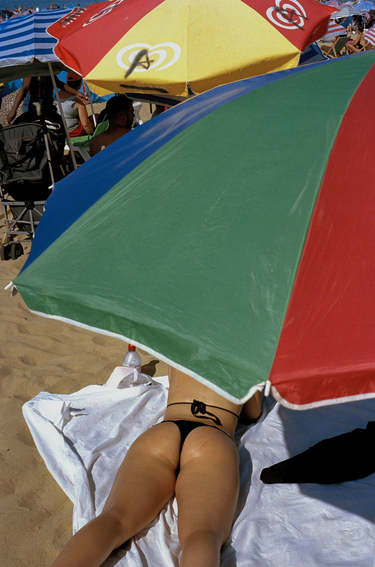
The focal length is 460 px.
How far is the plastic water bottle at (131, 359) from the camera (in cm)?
337.7
